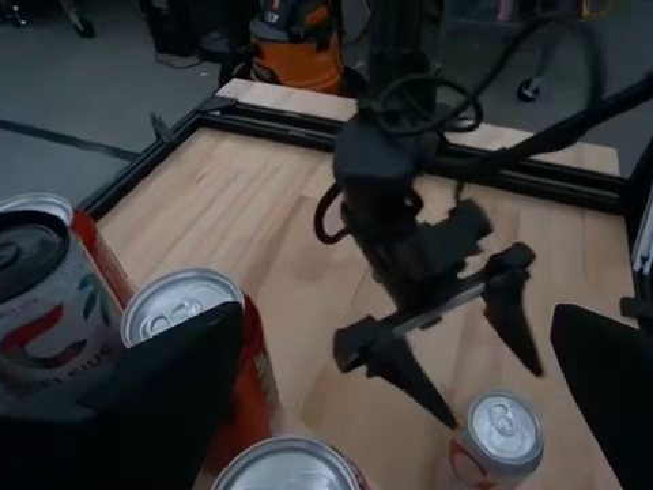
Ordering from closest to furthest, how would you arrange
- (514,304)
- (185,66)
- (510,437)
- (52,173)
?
(510,437)
(514,304)
(52,173)
(185,66)

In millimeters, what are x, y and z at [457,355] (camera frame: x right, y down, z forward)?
(146, 123, 478)

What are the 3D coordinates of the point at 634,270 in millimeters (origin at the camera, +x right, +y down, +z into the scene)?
(409, 33, 548)

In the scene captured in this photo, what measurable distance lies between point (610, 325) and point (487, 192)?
0.621 meters

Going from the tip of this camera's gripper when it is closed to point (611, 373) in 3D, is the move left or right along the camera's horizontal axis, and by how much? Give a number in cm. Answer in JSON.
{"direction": "right", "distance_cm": 3.6}

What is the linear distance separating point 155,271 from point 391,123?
1.273 feet

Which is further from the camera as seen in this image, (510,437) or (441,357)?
(441,357)

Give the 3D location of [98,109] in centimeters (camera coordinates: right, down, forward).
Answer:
(-124.6, -74.4, 251.8)

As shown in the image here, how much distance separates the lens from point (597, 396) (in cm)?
8.5

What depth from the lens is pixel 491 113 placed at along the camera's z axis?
2398mm

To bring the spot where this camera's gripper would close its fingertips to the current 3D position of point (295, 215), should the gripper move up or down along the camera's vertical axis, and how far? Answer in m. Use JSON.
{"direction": "up", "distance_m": 0.062}

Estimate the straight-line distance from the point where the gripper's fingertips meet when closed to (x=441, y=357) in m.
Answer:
0.399

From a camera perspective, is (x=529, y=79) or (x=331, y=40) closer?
(x=331, y=40)

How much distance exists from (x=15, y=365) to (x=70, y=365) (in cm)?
2.0

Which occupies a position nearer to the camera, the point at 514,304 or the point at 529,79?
the point at 514,304

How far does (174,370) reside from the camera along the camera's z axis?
0.077 meters

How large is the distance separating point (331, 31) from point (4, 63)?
218.4 centimetres

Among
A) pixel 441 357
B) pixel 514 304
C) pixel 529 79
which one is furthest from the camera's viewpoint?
pixel 529 79

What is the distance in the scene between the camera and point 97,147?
7.439 feet

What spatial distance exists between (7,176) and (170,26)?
1.355m

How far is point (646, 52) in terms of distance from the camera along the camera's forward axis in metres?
2.921

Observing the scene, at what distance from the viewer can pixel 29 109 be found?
99.95 inches

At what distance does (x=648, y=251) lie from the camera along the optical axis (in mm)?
543

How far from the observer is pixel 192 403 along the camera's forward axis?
0.275 ft

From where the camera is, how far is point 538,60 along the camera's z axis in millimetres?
2846

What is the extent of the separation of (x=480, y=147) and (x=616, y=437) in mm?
730

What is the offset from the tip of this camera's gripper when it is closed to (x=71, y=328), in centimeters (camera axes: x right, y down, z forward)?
(-12.8, 1.6, 8.9)
